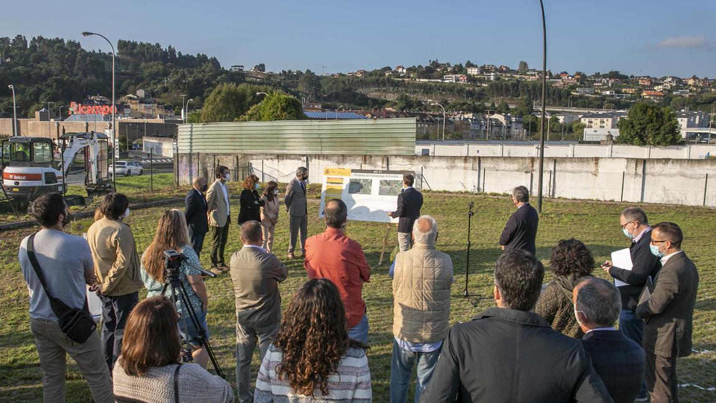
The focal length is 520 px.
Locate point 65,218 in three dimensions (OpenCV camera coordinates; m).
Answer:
(-2.41, 0.14, 4.26)

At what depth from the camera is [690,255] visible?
11738 millimetres

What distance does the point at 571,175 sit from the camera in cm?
2057

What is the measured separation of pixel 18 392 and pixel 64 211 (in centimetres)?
232

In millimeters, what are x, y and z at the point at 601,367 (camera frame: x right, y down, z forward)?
(1344, 919, 2884)

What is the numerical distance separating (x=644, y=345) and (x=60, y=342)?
494 cm

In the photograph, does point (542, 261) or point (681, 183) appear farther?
point (681, 183)

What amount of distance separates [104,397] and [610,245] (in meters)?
12.0

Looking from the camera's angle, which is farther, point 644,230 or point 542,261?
point 542,261

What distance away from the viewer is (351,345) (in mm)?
2759

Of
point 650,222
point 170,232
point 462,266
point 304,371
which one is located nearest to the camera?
point 304,371

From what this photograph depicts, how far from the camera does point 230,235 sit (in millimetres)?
13621

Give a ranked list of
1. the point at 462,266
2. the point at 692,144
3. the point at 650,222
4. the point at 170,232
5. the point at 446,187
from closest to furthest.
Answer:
the point at 170,232, the point at 462,266, the point at 650,222, the point at 446,187, the point at 692,144

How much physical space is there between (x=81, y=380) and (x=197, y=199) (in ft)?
13.7

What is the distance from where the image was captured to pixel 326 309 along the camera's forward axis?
8.85 ft

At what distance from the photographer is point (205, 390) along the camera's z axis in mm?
2668

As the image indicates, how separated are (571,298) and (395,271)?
1411 millimetres

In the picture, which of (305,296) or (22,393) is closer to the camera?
(305,296)

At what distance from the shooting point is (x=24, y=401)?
504 cm

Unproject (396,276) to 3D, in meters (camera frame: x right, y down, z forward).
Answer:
(0.33, 0.64, 4.45)

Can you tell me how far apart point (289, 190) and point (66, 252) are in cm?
681

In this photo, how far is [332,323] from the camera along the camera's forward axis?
8.82ft

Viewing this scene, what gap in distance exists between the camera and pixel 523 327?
2.45 meters
